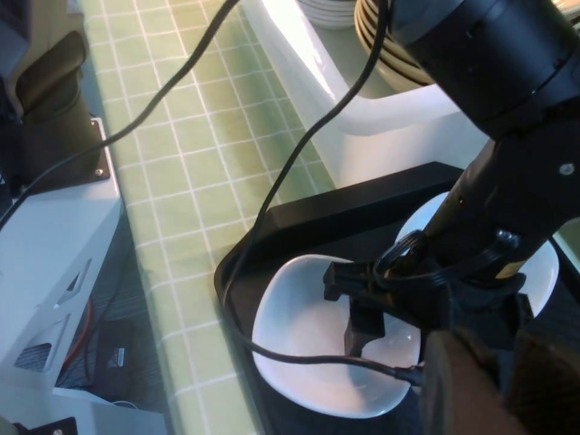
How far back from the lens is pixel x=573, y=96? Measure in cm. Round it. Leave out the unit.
24
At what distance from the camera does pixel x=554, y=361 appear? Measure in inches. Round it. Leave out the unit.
4
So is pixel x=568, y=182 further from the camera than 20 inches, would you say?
no
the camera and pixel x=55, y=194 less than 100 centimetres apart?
yes
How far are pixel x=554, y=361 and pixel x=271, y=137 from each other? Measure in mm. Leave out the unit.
500
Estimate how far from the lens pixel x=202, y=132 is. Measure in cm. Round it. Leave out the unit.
58
